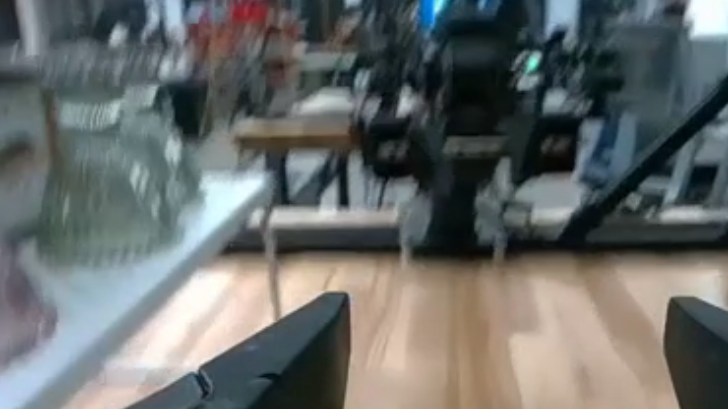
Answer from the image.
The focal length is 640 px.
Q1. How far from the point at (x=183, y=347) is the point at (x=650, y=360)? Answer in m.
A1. 0.385

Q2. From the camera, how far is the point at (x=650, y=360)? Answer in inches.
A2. 19.0

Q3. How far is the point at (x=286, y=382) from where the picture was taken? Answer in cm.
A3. 7.7

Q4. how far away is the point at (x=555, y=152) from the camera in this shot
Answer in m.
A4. 0.570

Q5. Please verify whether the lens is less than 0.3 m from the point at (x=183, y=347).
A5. No.

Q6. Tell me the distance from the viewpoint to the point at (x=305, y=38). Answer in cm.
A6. 273.8

